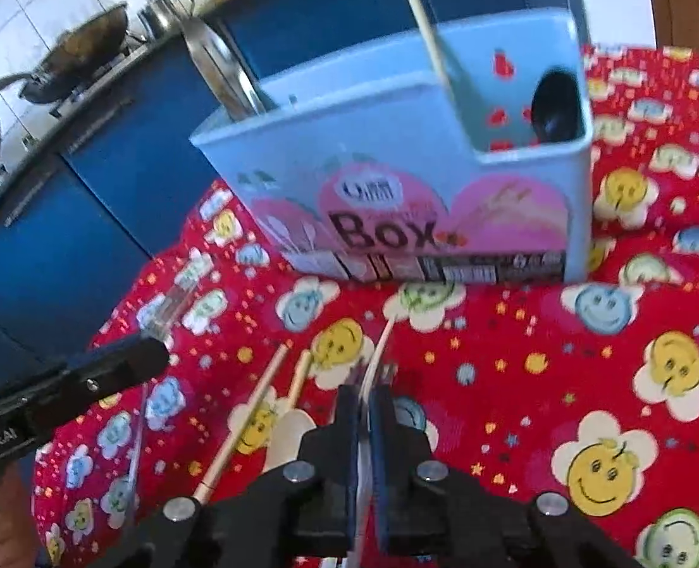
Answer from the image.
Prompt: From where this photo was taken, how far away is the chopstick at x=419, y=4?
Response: 0.142 m

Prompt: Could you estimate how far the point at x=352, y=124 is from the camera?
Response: 0.137 m

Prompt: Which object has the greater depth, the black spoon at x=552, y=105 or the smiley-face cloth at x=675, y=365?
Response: The black spoon

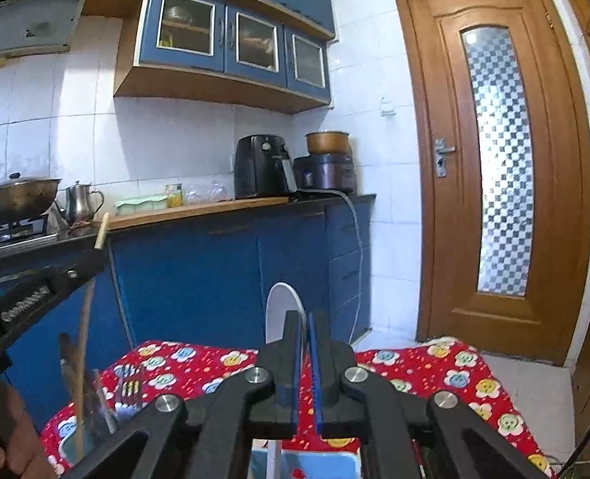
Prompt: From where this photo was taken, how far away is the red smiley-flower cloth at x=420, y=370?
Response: 0.343 m

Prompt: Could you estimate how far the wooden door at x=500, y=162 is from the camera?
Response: 1.020 m

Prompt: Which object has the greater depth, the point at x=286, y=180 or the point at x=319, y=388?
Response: The point at x=286, y=180

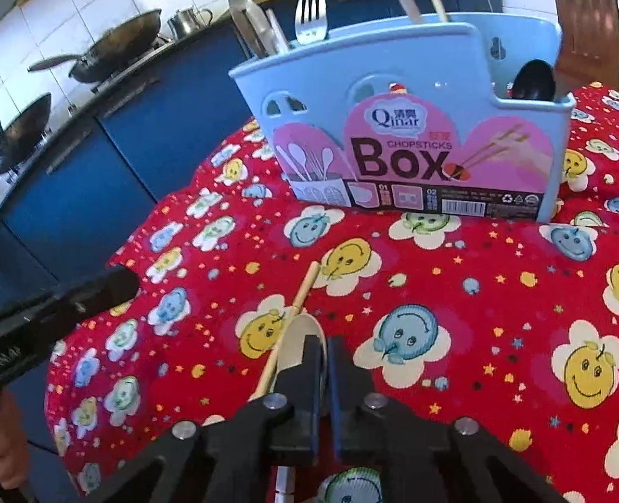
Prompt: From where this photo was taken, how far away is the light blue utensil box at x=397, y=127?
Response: 0.132 m

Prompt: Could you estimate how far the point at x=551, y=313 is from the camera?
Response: 0.095 m

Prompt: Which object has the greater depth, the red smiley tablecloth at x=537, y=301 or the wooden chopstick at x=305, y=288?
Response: The wooden chopstick

